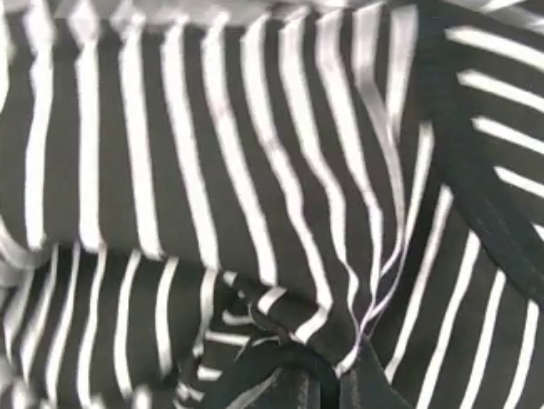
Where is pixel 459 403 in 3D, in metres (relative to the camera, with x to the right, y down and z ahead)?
(0.060, 0.063, 0.200)

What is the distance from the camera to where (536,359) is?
202mm

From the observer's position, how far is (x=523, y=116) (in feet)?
0.676

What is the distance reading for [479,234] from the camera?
20.1 cm

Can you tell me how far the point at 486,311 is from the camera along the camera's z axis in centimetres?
20.1

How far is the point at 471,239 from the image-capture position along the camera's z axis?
201 millimetres

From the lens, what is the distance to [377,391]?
10.1 centimetres

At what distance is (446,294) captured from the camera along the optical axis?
20.1 centimetres

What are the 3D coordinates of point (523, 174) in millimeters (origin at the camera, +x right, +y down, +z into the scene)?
(81, -10, 205)

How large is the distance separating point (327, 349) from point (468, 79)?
11.7cm

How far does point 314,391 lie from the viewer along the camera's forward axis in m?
0.103

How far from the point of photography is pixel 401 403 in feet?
0.317

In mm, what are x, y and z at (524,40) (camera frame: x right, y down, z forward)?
(82, -53, 211)
